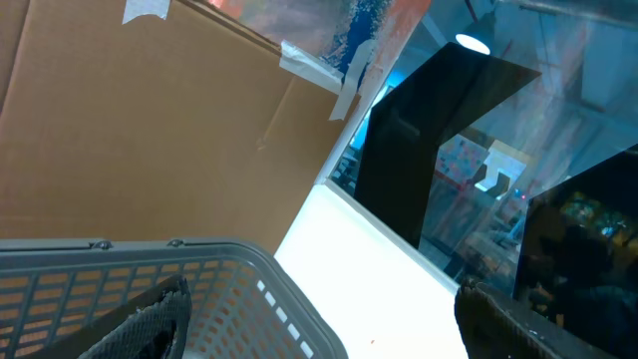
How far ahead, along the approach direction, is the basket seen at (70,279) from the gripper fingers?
Approx. 23.0cm
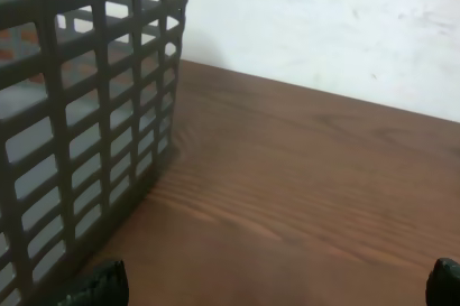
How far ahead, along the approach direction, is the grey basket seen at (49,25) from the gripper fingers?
Approx. 9.5cm
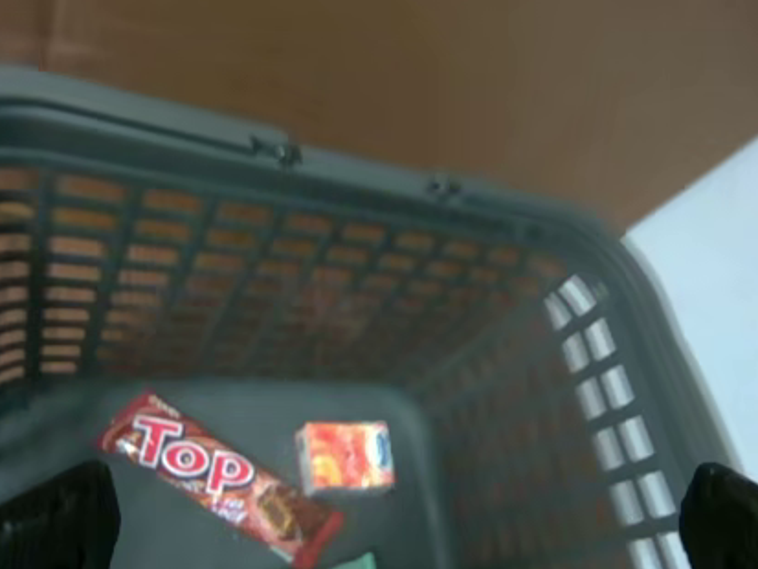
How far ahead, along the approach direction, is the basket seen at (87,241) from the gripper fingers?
Approx. 20.1cm
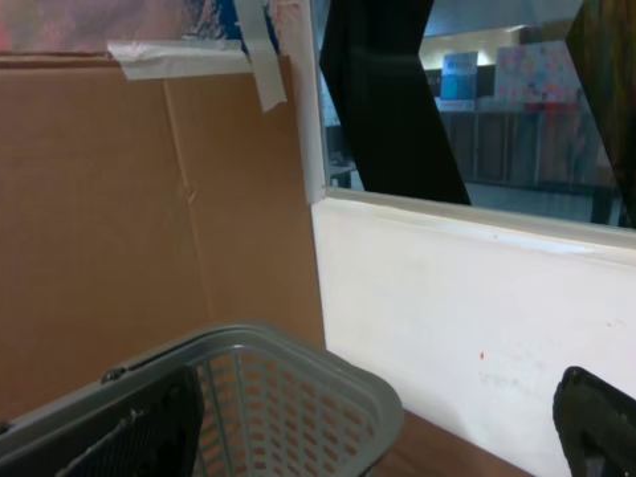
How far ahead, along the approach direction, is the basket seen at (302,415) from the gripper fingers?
Approx. 28.2cm
